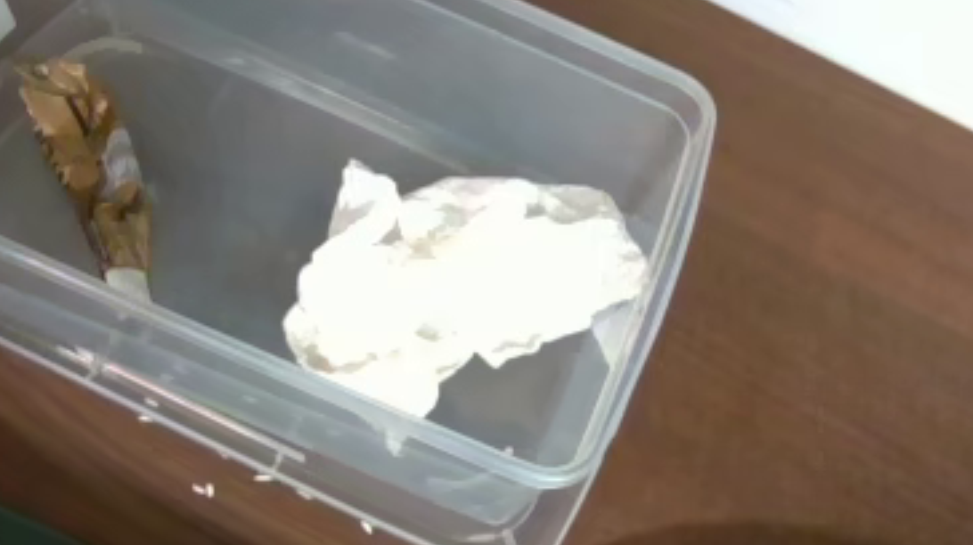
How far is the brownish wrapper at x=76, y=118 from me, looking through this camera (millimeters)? 387
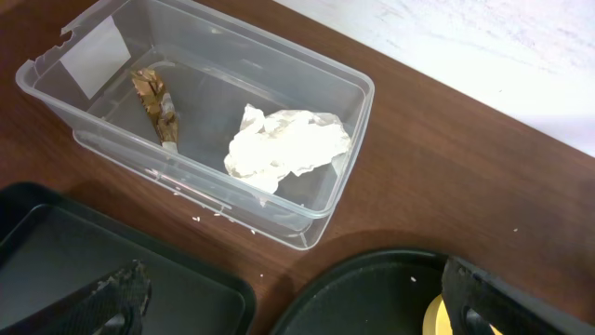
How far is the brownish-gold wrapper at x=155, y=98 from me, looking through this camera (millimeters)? 384
